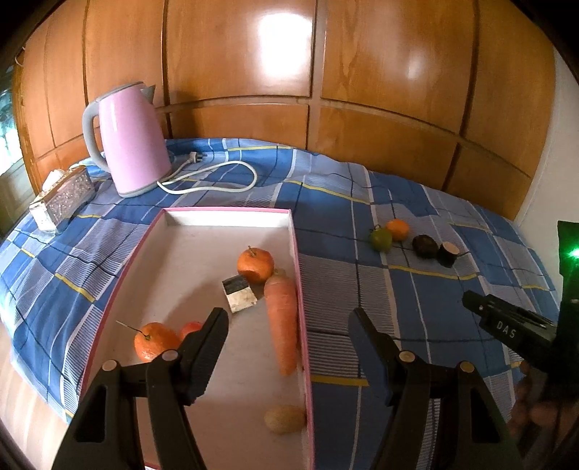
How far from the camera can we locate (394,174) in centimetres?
48.8

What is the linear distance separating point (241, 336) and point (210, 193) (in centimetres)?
27.3

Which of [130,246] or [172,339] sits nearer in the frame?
[172,339]

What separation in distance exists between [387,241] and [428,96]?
0.392 metres

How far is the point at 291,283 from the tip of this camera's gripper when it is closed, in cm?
7.4

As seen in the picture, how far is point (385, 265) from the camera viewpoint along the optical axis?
27.2 centimetres

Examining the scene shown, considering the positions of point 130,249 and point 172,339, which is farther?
point 130,249

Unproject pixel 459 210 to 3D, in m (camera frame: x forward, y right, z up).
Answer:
(0.401, 0.406, 0.097)

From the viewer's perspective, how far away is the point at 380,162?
0.476 m

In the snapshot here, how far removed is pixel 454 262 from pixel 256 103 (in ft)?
1.681

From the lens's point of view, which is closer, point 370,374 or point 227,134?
point 370,374

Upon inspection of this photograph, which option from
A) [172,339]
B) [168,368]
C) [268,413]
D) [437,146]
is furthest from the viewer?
[437,146]

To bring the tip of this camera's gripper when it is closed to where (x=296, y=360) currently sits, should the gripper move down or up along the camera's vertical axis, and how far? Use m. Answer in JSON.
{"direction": "down", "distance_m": 0.049}

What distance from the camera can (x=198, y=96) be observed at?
0.414m

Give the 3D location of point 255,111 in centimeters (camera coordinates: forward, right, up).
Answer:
(43.7, -7.4, 32.7)

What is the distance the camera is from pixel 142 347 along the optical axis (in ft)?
0.448

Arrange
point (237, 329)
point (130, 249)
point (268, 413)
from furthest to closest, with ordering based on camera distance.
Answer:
1. point (130, 249)
2. point (237, 329)
3. point (268, 413)

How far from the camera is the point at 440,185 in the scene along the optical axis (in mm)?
477

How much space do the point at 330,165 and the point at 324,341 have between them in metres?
0.356

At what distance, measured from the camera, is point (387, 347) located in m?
0.078

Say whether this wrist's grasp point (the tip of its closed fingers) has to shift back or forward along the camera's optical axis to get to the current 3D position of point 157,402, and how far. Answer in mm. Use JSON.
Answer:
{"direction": "back", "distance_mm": 83}

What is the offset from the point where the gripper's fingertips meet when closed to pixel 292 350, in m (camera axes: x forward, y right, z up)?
(0.031, 0.004, -0.042)

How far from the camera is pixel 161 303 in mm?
202

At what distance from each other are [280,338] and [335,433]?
9.4 cm

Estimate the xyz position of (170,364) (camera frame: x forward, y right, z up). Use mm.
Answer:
(65, -42, -41)

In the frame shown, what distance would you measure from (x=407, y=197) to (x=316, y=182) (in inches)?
7.92

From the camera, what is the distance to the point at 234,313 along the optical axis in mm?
203
